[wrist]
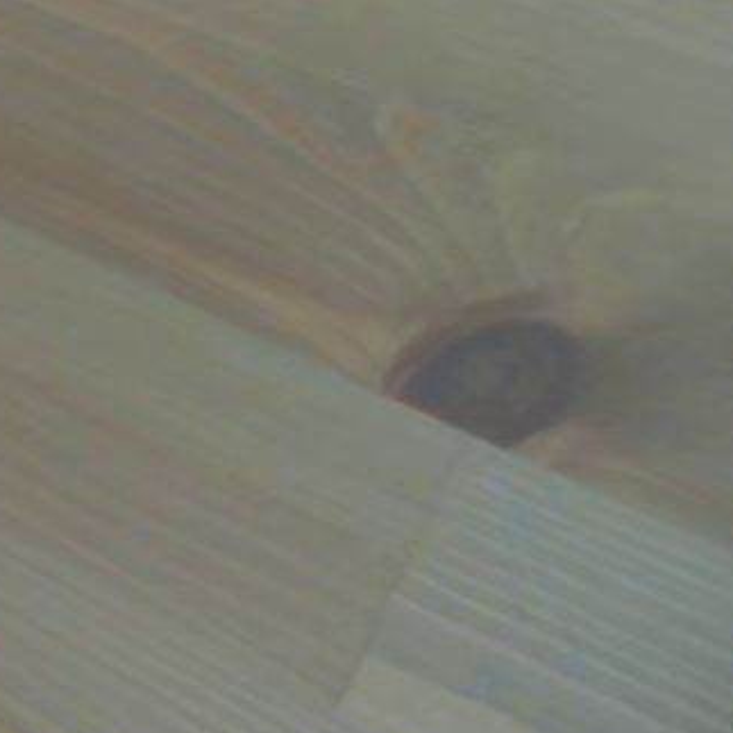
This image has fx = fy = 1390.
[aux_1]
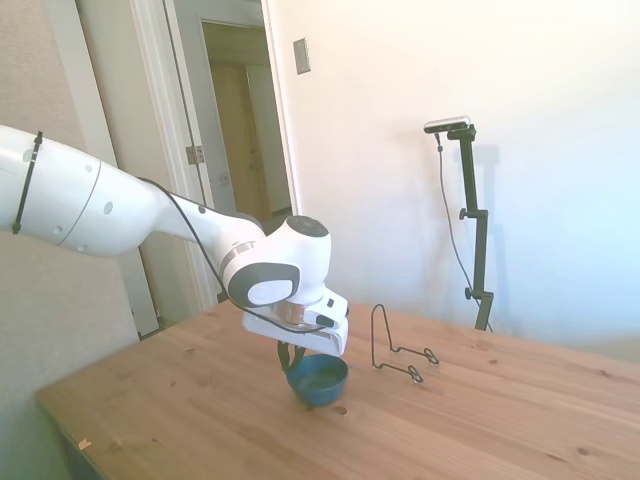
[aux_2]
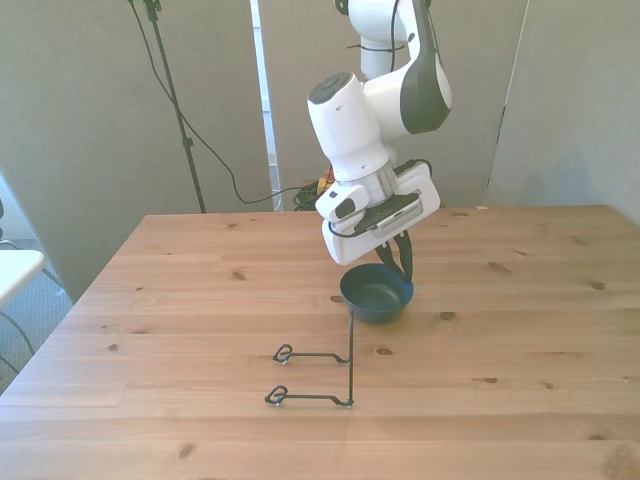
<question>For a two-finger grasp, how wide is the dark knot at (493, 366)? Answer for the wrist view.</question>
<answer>23 millimetres</answer>
